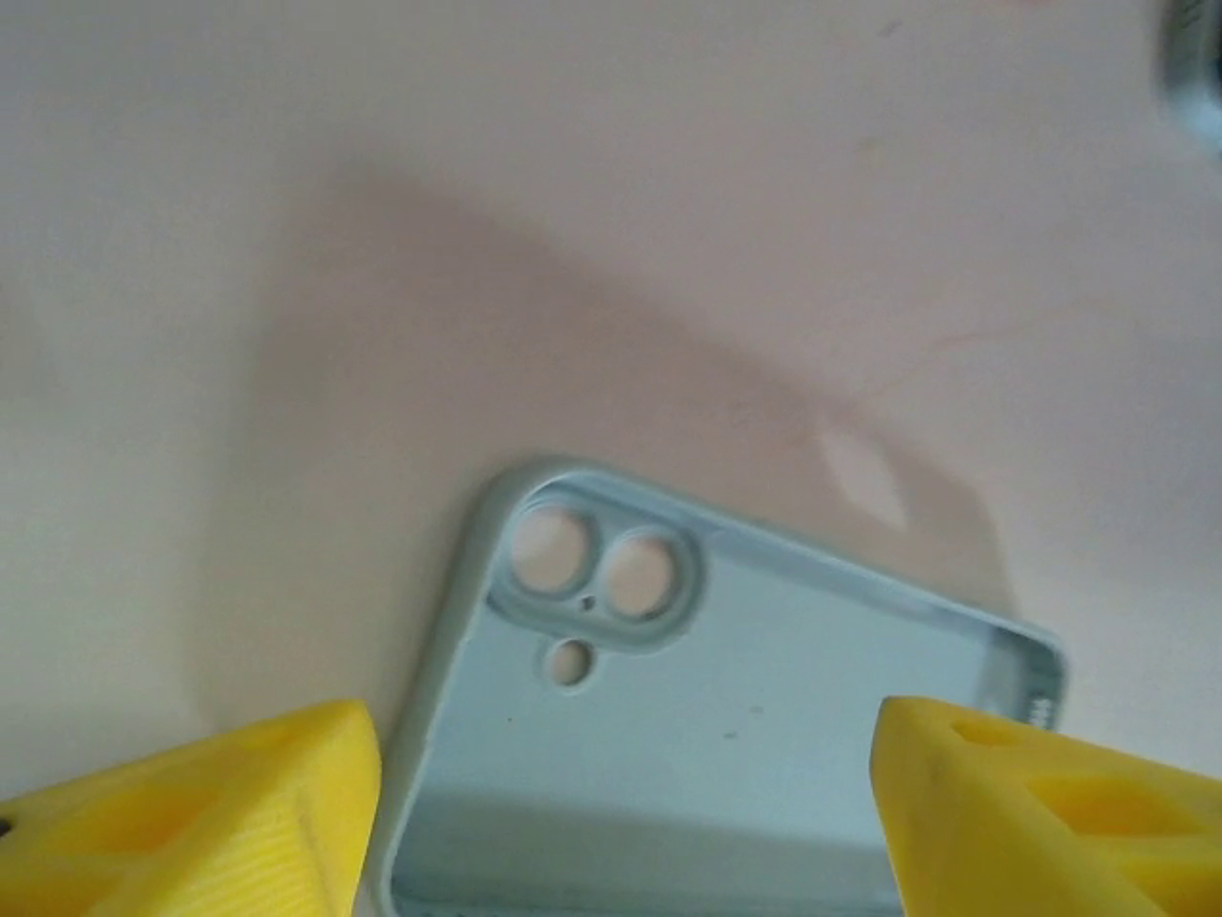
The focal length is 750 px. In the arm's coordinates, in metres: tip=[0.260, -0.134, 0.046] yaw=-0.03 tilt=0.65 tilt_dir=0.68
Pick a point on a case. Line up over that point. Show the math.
Case: at (764, 746)
Where the gripper would land: (533, 673)
Gap right in the picture: about 0.048 m
Gap up in the picture: about -0.023 m
Picture right, in the arm's axes = (cos(yaw), sin(yaw)) = (cos(-0.03), sin(-0.03)) = (1.000, -0.030)
Picture up, in the arm's axes = (-sin(yaw), cos(yaw)) = (0.030, 1.000)
Move = gap right * picture right + gap up * picture up = 0.048 * (1.000, -0.030) + (-0.023) * (0.030, 1.000) = (0.047, -0.024) m
New position = tip + move = (0.260, -0.134) + (0.047, -0.024) = (0.307, -0.158) m
Distance to move = sqrt(0.047^2 + (-0.024)^2) = 0.053 m
Lined up before moving (within 0.02 m)? 0.053 >= 0.02, so no
